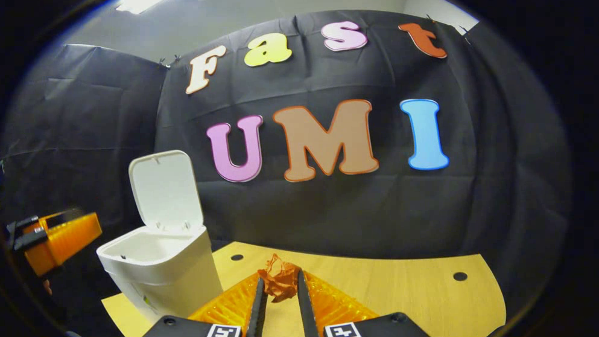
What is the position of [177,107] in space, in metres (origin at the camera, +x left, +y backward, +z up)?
(0.684, -0.957, 0.445)

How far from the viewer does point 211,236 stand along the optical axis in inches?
34.78

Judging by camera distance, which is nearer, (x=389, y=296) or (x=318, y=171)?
(x=389, y=296)

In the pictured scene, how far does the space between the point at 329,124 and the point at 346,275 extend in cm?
57.4

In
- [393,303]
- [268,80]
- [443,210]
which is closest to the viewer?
[393,303]

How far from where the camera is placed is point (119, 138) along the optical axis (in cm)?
78.5

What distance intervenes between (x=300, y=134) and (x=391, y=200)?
16.57 inches

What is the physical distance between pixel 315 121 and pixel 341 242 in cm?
51.4

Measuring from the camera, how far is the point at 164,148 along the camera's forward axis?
3.189ft

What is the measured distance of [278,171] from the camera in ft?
2.525

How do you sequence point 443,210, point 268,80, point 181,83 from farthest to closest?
1. point 181,83
2. point 268,80
3. point 443,210

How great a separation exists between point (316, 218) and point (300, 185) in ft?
0.496

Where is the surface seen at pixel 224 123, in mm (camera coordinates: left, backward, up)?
(329, -845, 245)

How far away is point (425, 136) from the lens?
1.935 feet

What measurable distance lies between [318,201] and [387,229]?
28.0 centimetres

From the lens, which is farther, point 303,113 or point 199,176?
point 199,176

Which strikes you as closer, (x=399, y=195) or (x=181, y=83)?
(x=399, y=195)

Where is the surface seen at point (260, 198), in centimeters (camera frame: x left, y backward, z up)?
(15.7, -79.4, -13.5)

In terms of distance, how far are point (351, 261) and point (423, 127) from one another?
586 millimetres

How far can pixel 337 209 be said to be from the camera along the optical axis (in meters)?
0.695

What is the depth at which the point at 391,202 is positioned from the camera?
630 mm

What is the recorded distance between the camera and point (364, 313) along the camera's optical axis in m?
0.071

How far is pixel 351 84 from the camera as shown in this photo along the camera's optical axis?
0.672m
